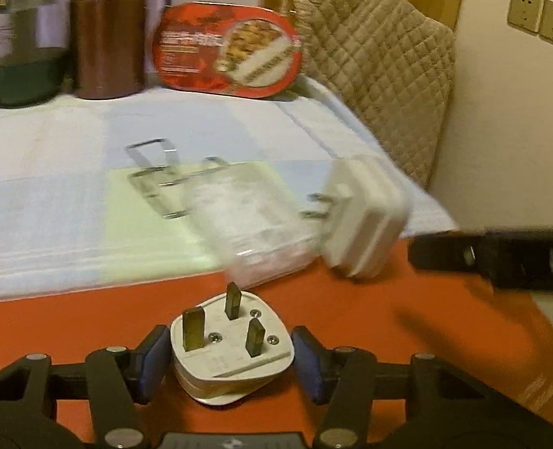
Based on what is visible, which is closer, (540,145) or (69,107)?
(69,107)

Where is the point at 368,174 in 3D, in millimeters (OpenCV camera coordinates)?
(56, -30, 215)

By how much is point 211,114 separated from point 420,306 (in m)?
0.317

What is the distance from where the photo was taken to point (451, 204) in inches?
33.78

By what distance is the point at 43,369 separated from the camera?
75mm

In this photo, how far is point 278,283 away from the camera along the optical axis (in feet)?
0.716

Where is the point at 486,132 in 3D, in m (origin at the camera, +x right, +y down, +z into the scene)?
(0.488, -0.213, 0.731)

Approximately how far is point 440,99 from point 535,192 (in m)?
0.289

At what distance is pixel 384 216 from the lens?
0.202m

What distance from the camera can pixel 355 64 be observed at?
0.604 m

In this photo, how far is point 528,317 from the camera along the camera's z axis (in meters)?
0.230

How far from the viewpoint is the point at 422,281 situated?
243 millimetres

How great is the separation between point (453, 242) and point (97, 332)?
0.179 meters

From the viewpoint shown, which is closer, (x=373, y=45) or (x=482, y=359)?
(x=482, y=359)

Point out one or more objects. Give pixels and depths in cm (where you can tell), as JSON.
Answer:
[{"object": "metal wire stand", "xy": [153, 177]}, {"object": "brown canister", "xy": [108, 30], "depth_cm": 38.6}, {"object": "red food tin", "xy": [229, 49], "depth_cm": 45.9}, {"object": "white three-pin plug", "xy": [229, 350], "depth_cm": 13.8}]

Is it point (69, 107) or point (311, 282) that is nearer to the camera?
point (311, 282)

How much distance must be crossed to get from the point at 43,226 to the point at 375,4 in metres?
0.640

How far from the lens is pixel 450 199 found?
0.857 m
